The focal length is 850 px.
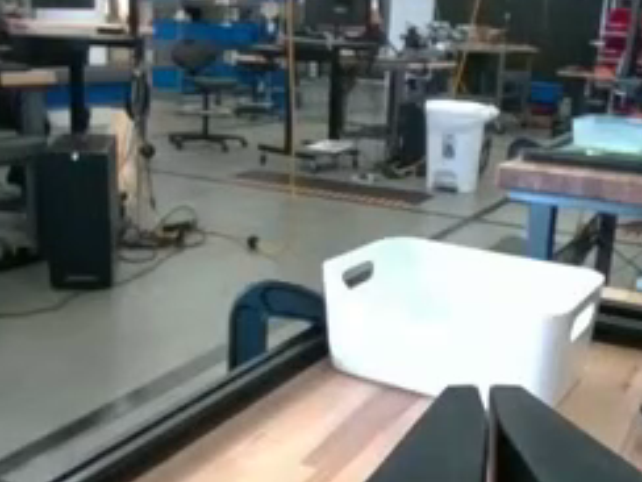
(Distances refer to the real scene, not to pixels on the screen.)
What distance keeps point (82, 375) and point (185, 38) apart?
3.365 m

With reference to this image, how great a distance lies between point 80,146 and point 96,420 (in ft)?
5.193

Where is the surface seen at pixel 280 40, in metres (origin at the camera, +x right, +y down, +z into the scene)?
(-0.248, -1.284, 5.618)

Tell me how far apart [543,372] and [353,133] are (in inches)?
208.50

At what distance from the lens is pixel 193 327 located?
330.4 cm

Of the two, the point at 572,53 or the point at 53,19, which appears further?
the point at 572,53

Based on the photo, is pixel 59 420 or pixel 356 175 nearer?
pixel 59 420

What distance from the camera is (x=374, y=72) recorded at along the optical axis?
18.249 ft

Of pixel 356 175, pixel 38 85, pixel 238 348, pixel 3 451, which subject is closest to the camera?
pixel 238 348

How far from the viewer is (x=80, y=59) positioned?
4.332 metres

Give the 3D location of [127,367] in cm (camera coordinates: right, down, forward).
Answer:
(-64.0, 42.6, 292.6)

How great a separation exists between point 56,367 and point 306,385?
246.6 cm

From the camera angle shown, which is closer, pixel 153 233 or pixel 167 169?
pixel 153 233

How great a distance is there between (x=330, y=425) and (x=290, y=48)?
200.99 inches

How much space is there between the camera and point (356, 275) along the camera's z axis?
0.706 meters

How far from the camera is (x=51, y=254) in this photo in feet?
12.491

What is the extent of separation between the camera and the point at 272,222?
15.276ft

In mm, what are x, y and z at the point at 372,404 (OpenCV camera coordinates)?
(37, 116, 601)

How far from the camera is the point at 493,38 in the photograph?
5.118 m

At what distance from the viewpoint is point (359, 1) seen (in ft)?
17.694

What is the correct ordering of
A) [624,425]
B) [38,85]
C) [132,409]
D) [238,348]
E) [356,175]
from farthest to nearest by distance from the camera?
[356,175], [38,85], [132,409], [238,348], [624,425]

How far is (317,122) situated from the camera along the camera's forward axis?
19.181ft

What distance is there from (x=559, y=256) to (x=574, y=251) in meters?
0.185
